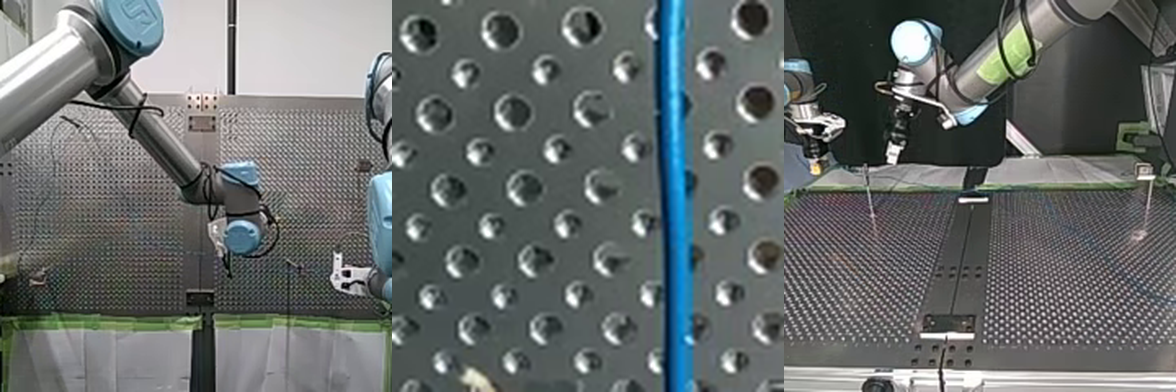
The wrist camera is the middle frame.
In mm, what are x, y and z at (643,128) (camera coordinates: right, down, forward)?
(13, -16, 290)

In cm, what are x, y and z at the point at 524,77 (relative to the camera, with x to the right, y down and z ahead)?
(-1.5, -2.8, 29.2)

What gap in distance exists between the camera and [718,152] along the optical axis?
0.29m

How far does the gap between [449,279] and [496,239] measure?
1.8 centimetres

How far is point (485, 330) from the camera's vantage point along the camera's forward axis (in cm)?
32.4

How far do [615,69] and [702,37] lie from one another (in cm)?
2.2

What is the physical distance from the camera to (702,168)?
29.0 centimetres

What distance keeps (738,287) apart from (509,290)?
0.06 metres

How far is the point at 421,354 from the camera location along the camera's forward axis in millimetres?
328

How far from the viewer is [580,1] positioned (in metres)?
0.28

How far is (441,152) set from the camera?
0.999 feet

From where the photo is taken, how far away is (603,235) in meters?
0.30

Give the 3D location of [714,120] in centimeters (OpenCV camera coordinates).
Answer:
(3.0, -1.8, 28.6)

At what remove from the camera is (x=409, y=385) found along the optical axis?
13.22 inches

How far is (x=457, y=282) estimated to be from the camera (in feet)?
1.04
